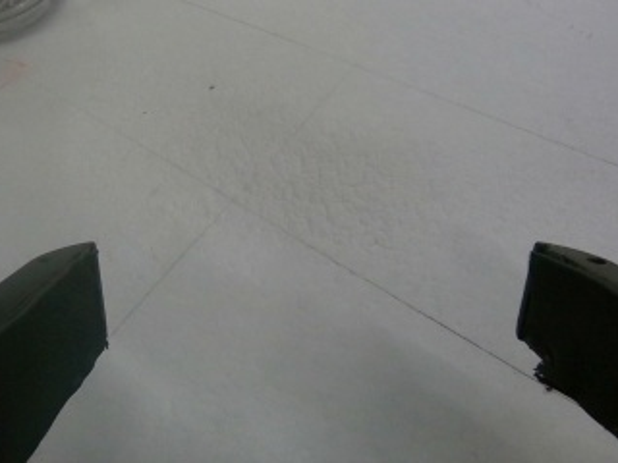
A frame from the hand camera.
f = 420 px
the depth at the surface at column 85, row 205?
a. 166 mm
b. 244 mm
a. 166 mm
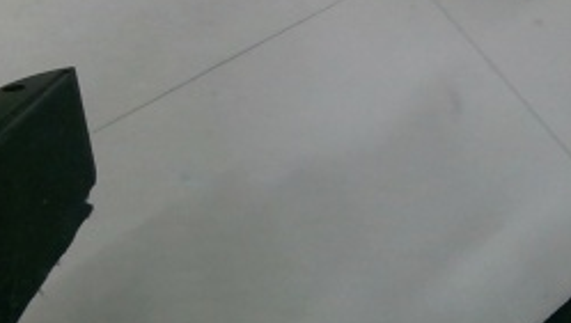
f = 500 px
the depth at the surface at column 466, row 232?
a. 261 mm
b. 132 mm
b. 132 mm
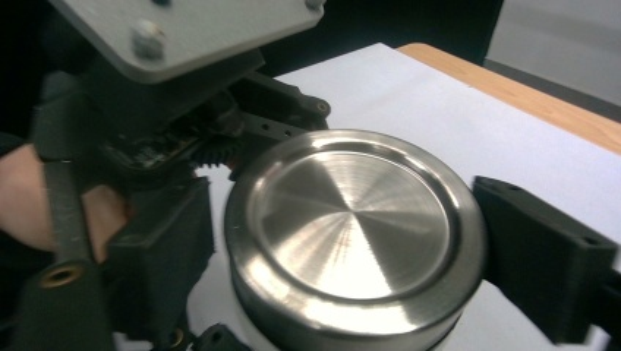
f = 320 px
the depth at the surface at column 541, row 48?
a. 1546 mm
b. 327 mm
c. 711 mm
a. 1546 mm
